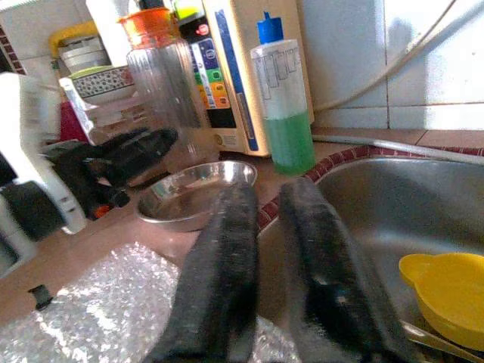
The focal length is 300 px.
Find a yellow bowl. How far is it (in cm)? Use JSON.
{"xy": [445, 291], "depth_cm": 31.4}
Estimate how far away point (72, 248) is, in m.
0.39
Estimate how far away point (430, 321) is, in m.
0.31
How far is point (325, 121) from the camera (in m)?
0.54
